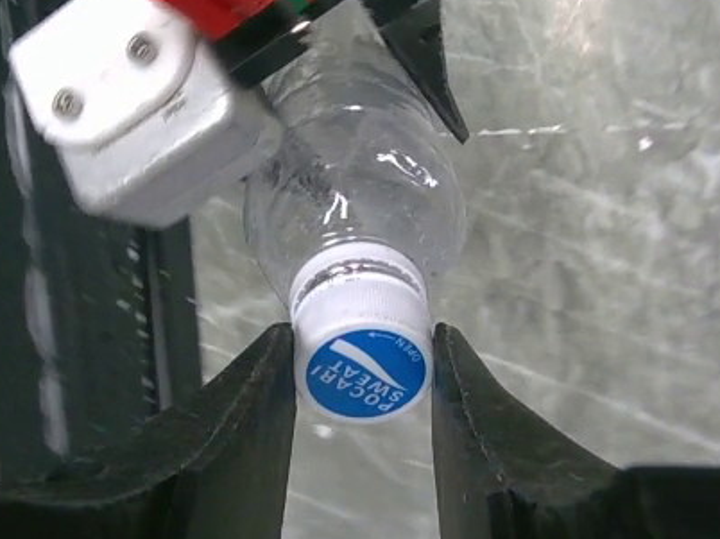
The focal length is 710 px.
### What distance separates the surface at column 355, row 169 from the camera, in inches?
7.3 inches

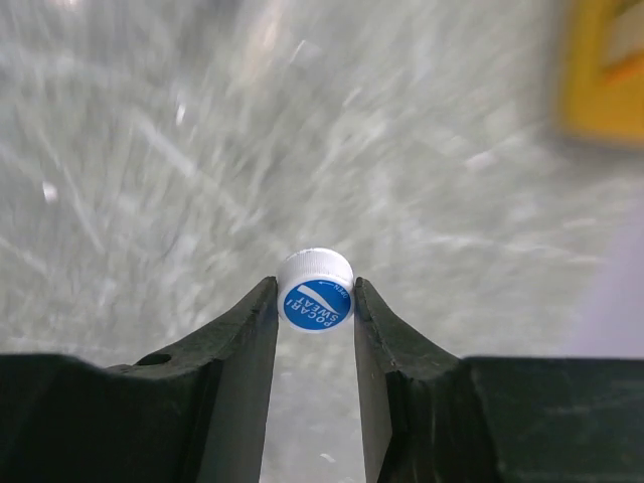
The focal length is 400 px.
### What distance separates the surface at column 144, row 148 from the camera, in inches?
11.5 inches

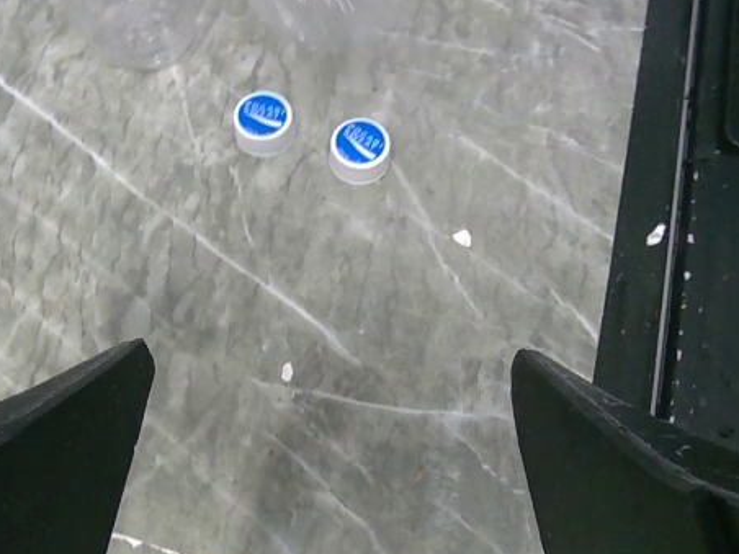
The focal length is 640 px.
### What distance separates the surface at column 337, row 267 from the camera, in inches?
11.9 inches

